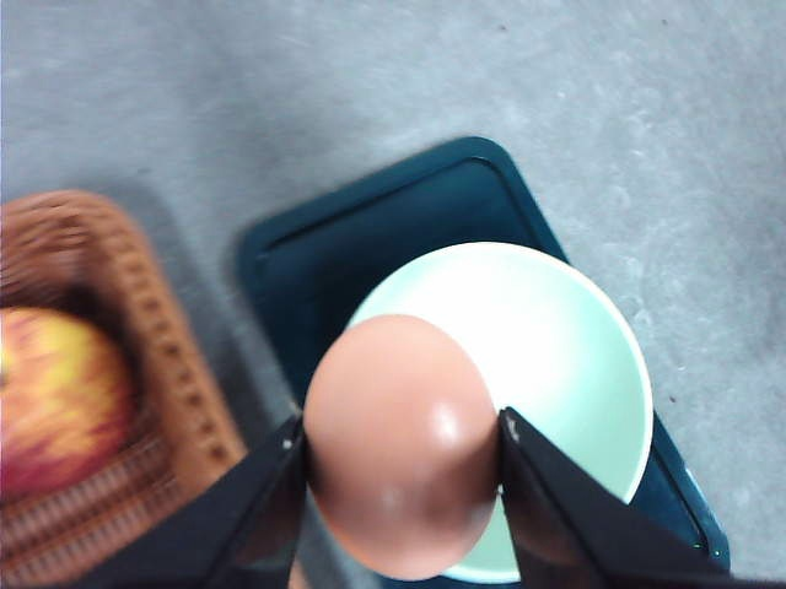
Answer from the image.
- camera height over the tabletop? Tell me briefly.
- The lens's height over the tabletop is 29.2 centimetres.
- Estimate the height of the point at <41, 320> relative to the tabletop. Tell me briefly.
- Relative to the tabletop, the height of the point at <41, 320> is 7.0 centimetres.
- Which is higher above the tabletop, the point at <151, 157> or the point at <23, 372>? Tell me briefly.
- The one that's higher is the point at <23, 372>.
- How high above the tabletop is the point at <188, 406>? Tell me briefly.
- Relative to the tabletop, the height of the point at <188, 406> is 6.2 centimetres.
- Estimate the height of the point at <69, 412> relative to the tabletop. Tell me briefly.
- Relative to the tabletop, the height of the point at <69, 412> is 7.2 centimetres.
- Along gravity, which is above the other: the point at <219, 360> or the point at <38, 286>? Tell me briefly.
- Of the point at <219, 360> and the point at <38, 286>, the point at <38, 286> is higher.
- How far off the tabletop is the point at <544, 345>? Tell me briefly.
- Relative to the tabletop, the height of the point at <544, 345> is 2.2 centimetres.
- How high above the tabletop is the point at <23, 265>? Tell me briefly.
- Measured up from the tabletop, the point at <23, 265> is at 4.4 centimetres.
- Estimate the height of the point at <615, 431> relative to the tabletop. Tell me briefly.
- The point at <615, 431> is 4.7 centimetres above the tabletop.
